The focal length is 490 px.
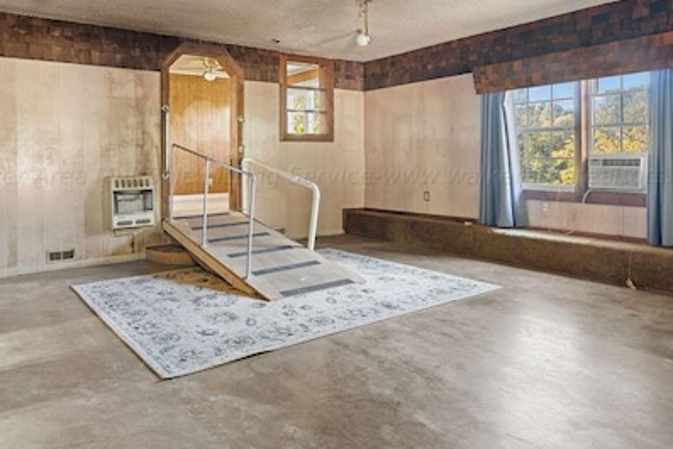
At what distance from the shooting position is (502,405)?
2664mm

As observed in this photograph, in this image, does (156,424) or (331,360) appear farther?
(331,360)

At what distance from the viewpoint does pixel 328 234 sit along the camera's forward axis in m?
7.97

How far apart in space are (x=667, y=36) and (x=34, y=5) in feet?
20.6

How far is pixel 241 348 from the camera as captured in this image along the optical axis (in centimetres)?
324

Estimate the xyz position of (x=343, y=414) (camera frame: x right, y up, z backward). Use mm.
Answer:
(17, -914, -2523)

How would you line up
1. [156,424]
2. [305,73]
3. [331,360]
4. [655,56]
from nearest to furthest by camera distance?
[156,424] → [331,360] → [655,56] → [305,73]

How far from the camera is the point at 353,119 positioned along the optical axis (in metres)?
8.09

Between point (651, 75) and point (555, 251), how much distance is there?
199cm

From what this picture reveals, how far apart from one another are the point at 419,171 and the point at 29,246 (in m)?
5.25

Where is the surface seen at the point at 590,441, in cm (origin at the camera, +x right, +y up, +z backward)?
(109, -93, -238)

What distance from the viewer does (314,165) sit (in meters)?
7.66

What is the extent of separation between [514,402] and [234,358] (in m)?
1.58

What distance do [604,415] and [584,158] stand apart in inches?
153

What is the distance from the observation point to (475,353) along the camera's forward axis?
3.32m

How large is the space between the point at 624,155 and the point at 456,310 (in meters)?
2.76

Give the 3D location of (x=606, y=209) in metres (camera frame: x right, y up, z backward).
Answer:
(2.87, 0.20, -5.62)

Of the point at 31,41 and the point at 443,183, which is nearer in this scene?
the point at 31,41

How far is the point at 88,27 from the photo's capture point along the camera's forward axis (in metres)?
5.32

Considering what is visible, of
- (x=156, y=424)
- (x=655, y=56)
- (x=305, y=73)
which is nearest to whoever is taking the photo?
(x=156, y=424)

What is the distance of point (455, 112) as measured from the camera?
271 inches

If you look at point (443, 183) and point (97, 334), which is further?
point (443, 183)

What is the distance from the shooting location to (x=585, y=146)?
18.9 feet
